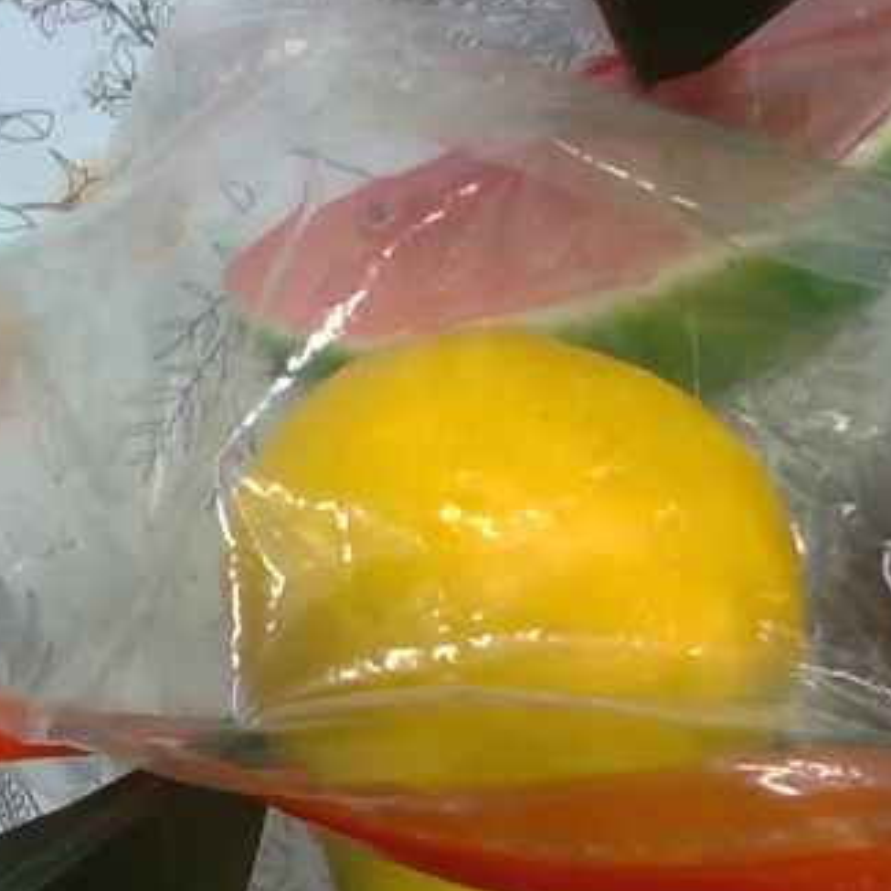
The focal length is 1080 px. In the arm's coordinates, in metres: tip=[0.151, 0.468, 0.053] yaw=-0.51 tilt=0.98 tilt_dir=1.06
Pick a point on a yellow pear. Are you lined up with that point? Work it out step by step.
Yellow pear: at (503, 599)
Going straight down, the gripper lands at: (561, 748)
Offset right in the picture: about -0.006 m
Offset up in the picture: about 0.016 m
Picture right, in the arm's axes = (cos(yaw), sin(yaw)) = (cos(-0.51), sin(-0.51)) = (0.873, -0.488)
Picture up, in the arm's axes = (-sin(yaw), cos(yaw)) = (0.488, 0.873)
Move = offset right * picture right + offset up * picture up = -0.006 * (0.873, -0.488) + 0.016 * (0.488, 0.873) = (0.003, 0.017) m
New position = tip + move = (0.151, 0.468) + (0.003, 0.017) = (0.154, 0.485) m
Length of the move = sqrt(0.003^2 + 0.017^2) = 0.017 m
Lined up (within 0.02 m)? 0.017 < 0.02, so yes
